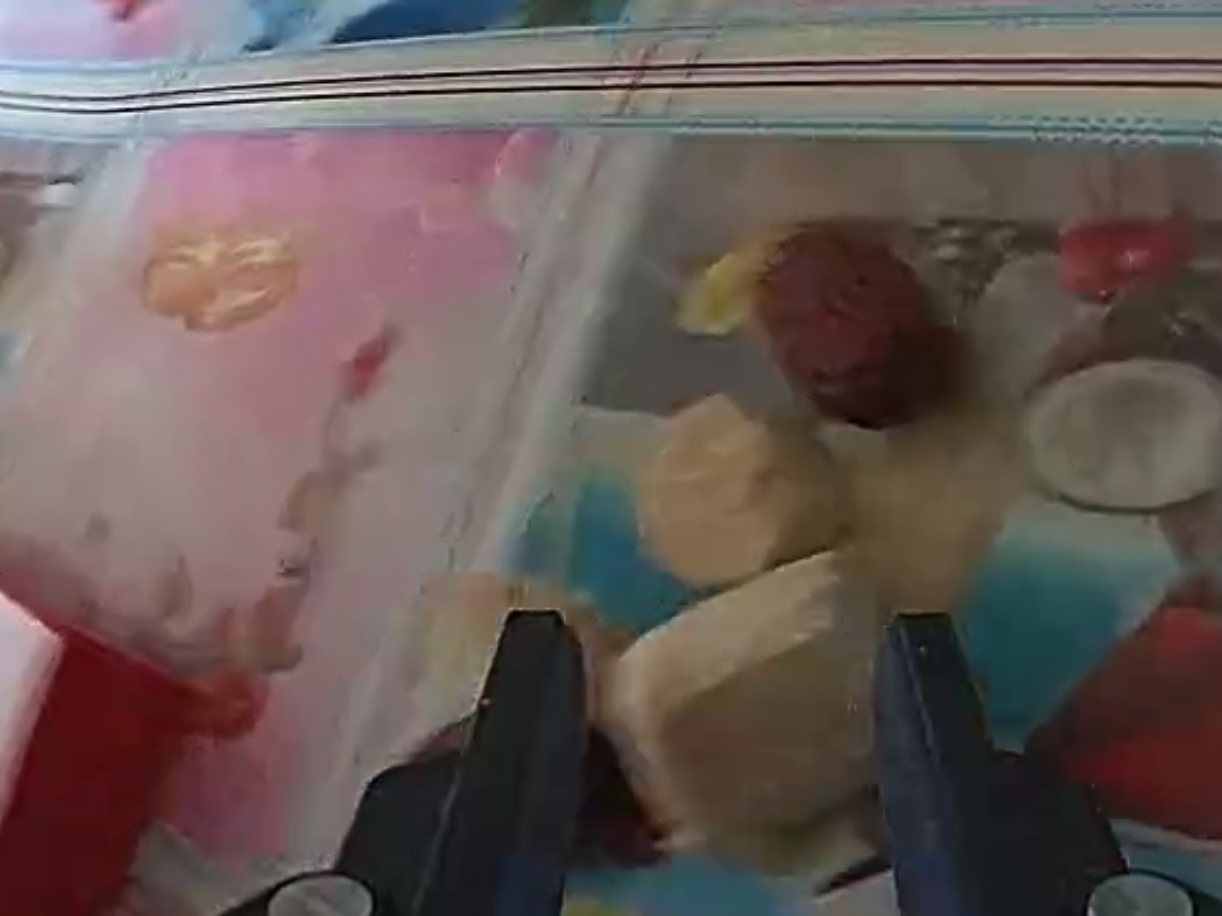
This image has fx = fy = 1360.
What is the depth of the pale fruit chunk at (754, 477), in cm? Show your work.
Real size ≈ 2.2 cm
Opposite edges: (638, 523), (823, 451)
Size in the image = √((823 − 638)² + (523 − 451)²) = 199 px
Depth = focal length × real size ÷ size in the image = 1360 × 2.2 ÷ 199 = 15.0 cm
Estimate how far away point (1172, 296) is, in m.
0.147
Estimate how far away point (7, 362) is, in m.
0.267
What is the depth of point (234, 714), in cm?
18.5
